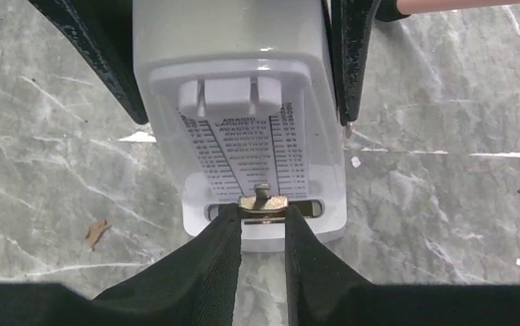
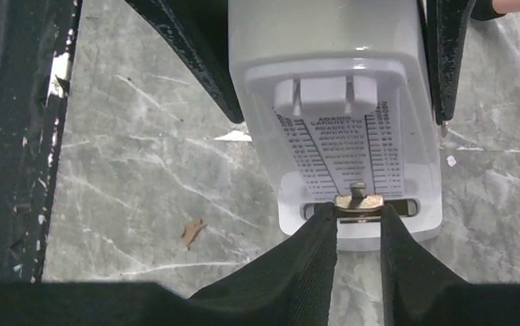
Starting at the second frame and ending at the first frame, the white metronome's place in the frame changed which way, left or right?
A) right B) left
B
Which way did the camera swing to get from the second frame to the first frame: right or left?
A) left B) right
B
